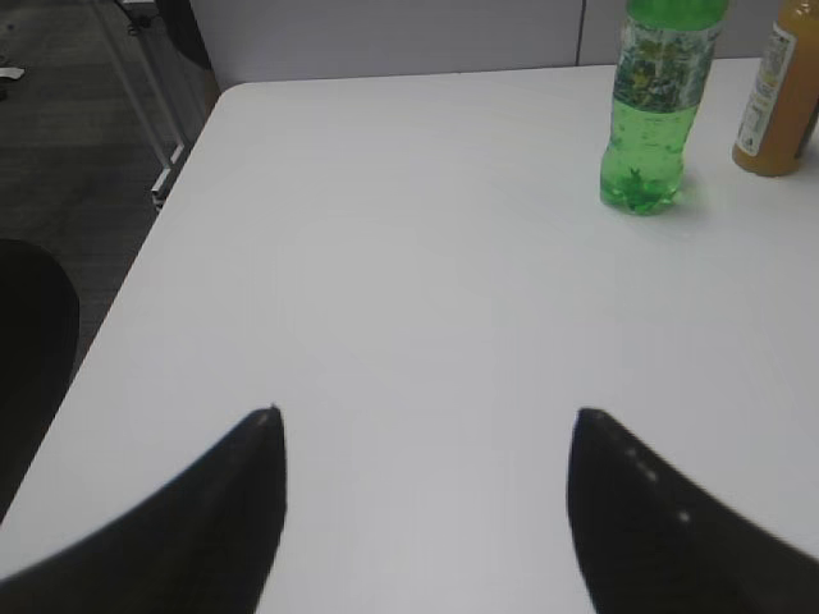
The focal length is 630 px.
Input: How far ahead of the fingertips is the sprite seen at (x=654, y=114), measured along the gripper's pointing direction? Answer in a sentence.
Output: In the gripper's forward direction, the gap from the tips to the sprite seen at (x=654, y=114) measures 31.7 cm.
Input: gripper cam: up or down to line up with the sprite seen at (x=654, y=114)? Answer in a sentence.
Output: In image space, the end effector points at the sprite seen at (x=654, y=114) after moving up.
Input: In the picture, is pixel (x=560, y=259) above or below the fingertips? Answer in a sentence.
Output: Pixel (x=560, y=259) appears above the fingertips in the picture.
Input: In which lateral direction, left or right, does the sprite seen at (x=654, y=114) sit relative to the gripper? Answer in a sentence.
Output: To grasp the sprite seen at (x=654, y=114), the jaws have to slide right.
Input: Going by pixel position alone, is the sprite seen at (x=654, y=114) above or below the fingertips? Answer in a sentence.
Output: The sprite seen at (x=654, y=114) appears above the fingertips in the image.
